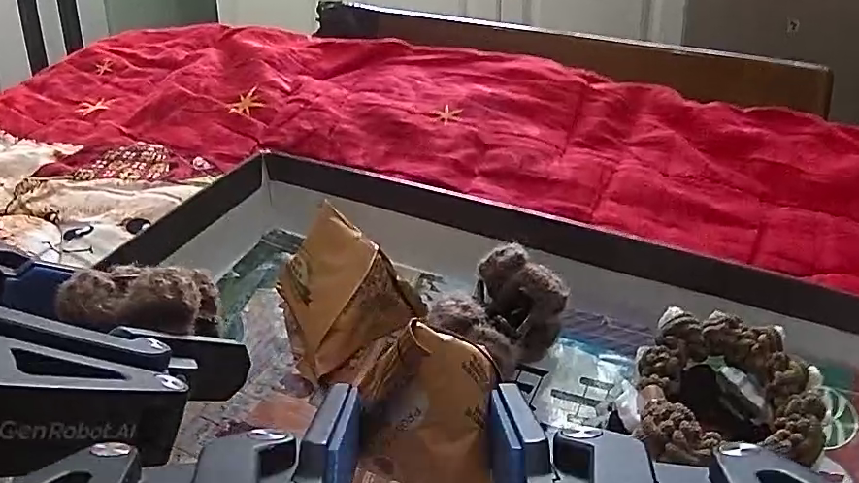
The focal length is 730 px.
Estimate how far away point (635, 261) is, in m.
0.263
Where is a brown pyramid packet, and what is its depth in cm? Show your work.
Location: (342, 292)
Endpoints: (286, 326), (383, 252)
Size in pixels = √((383 − 286)² + (326 − 252)²) = 122 px
Real size ≈ 4.4 cm
Distance = focal length × real size ÷ size in pixels = 730 × 4.4 ÷ 122 = 26.3 cm
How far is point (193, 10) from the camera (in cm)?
217.8
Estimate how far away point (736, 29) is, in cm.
116.9
